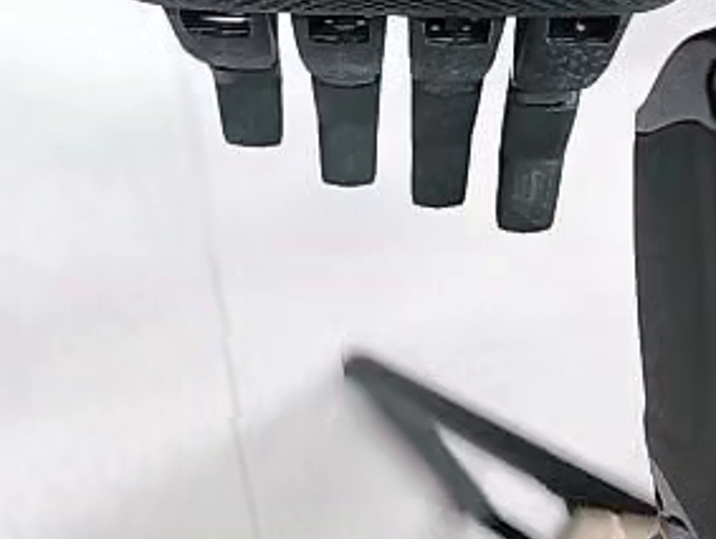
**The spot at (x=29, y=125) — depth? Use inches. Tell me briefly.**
Around 21.7 in.

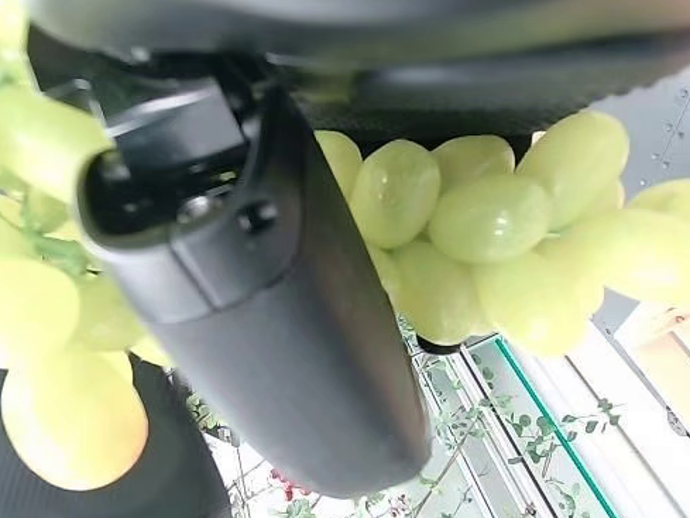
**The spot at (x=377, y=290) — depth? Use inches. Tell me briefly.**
Around 2.7 in.

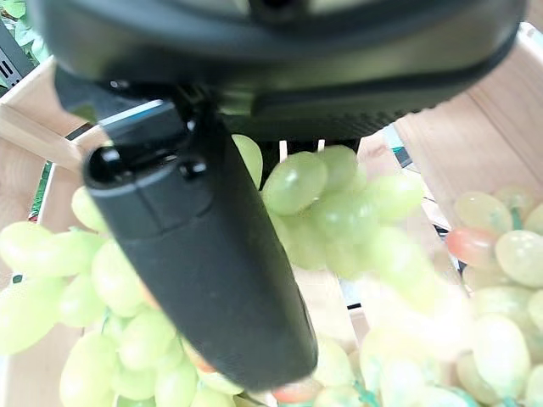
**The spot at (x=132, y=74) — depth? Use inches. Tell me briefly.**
Around 1.8 in.

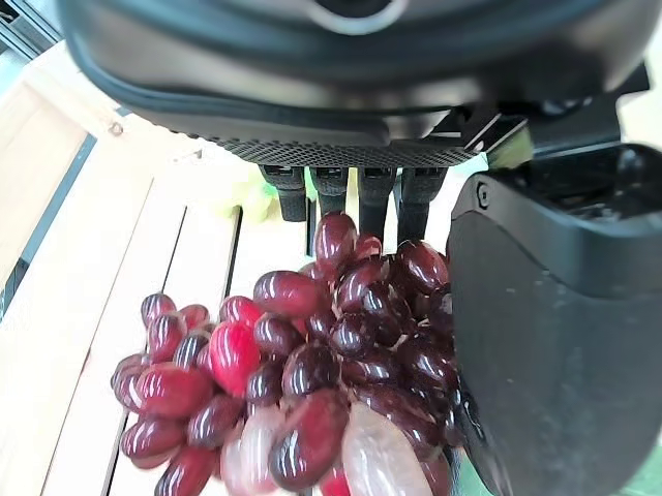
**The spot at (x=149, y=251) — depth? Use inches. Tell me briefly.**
Around 10.0 in.

